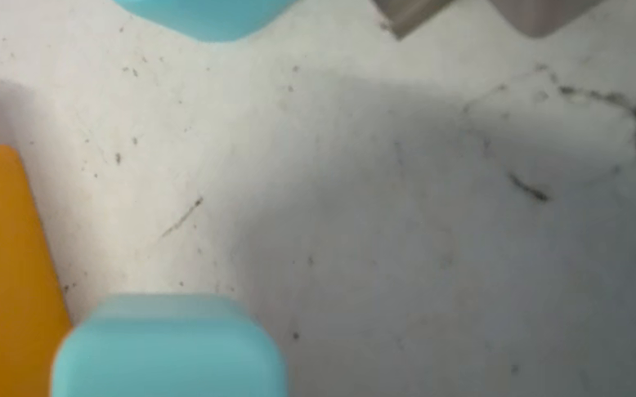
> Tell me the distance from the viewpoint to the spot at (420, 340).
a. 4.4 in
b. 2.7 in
a
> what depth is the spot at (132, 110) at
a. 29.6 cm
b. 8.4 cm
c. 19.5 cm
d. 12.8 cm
d
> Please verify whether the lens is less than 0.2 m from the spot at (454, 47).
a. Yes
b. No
a
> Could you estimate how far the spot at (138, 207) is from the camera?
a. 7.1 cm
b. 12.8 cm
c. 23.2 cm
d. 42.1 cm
b
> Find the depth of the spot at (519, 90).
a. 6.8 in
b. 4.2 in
b
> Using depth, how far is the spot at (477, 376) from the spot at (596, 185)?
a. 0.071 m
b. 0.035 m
b
